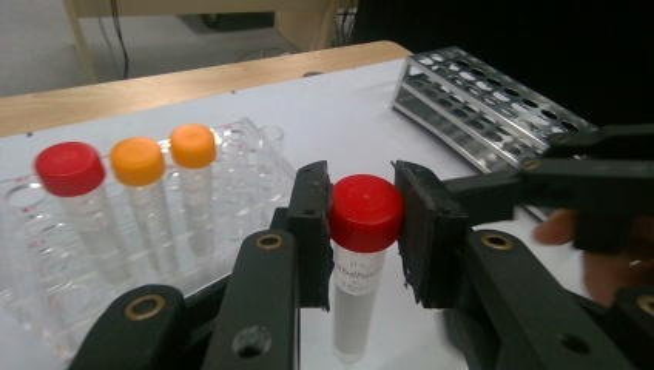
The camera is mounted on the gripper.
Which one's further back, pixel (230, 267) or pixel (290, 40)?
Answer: Pixel (290, 40)
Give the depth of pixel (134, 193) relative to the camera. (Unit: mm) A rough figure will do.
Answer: About 149 millimeters
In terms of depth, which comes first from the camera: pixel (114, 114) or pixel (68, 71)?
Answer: Pixel (114, 114)
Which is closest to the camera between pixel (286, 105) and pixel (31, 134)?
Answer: Pixel (31, 134)
